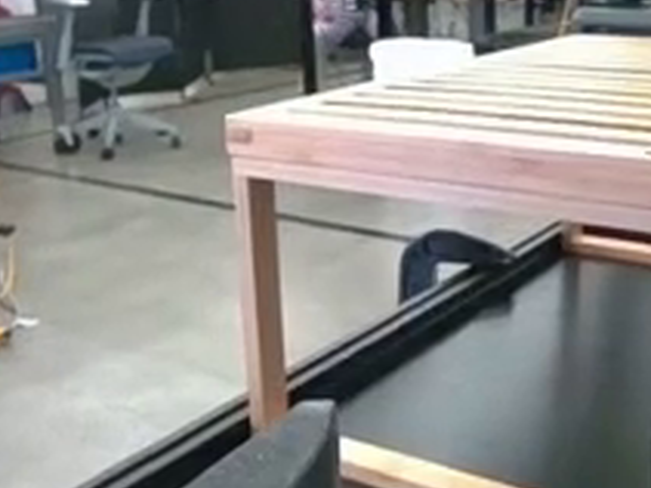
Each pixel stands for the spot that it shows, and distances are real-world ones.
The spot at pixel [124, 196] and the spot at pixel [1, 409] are 201.3 cm apart.
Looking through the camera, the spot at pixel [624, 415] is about 51.9 cm away.
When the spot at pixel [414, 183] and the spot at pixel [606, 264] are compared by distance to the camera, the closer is the spot at pixel [414, 183].
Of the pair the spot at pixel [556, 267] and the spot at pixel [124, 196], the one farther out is the spot at pixel [124, 196].
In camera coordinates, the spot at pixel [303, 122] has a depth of 43.7 cm.
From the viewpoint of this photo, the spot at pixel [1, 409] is 251.3 cm away.
